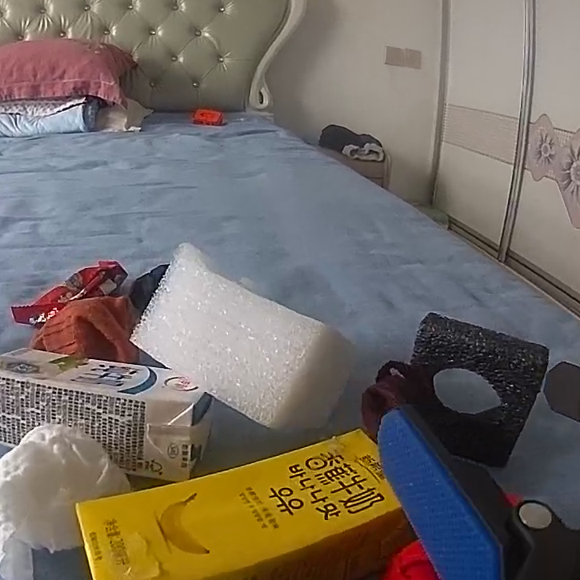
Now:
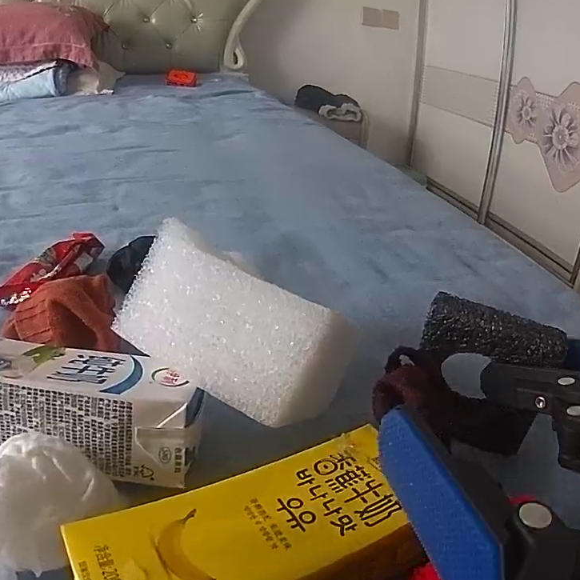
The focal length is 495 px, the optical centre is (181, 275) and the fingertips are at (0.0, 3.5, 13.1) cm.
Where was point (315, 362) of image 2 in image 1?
[309, 369]
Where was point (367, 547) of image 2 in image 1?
[349, 531]
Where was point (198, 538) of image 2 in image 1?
[197, 517]
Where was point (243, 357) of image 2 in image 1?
[245, 364]
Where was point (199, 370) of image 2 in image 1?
[207, 376]
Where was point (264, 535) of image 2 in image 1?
[255, 516]
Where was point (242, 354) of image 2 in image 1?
[244, 361]
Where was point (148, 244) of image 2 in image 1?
[166, 268]
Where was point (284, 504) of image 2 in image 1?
[276, 492]
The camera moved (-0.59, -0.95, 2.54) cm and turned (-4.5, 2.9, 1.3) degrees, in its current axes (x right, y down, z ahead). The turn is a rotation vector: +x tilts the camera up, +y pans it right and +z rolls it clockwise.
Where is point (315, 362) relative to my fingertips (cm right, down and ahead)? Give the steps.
Match in image 1: (309, 369)
Lens distortion: small
With the camera's turn undone = (309, 369) rotated by (4.5, -2.9, -1.3) degrees = (283, 326)
Parallax in y = 326 - 362 = -36 px
Pixels from centre = 326 - 275 = 51 px
Depth = (focal length * move down - pixels from centre * move ahead) / parallax = (495 * (-0.95) - 51 * 2.54) / (-36) = (-470.25 - 129.54) / (-36) = -599.79 / (-36) = 16.7 cm
Right of the camera ~ 4.7 cm
Down from the camera ~ 3.1 cm
From the fingertips = (right, down, depth) - fingertips = (4.7, 3.1, 16.7) - (0.0, 3.5, 13.1) = (4.7, -0.4, 3.6) cm
Between the fingers? no
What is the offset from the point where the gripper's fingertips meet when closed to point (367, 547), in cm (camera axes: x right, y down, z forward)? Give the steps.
Match in image 1: (349, 531)
Lens distortion: too large to triangulate
Depth by eye ~ 12.3 cm
Right of the camera ~ 5.5 cm
Down from the camera ~ 8.1 cm
From the fingertips = (right, down, depth) - fingertips = (5.5, 8.1, 12.3) - (0.0, 3.5, 13.1) = (5.5, 4.6, -0.8) cm
Between the fingers? no
